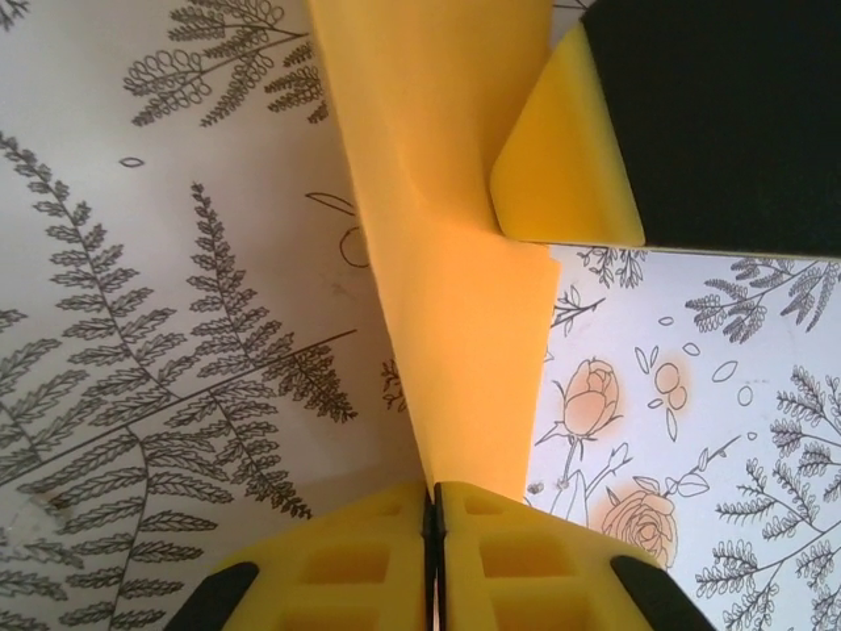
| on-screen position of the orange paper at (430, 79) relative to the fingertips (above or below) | Above |
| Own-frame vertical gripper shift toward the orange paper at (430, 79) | Up |
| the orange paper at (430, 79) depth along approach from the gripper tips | 1.9 inches |
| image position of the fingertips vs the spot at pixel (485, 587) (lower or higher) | Higher |
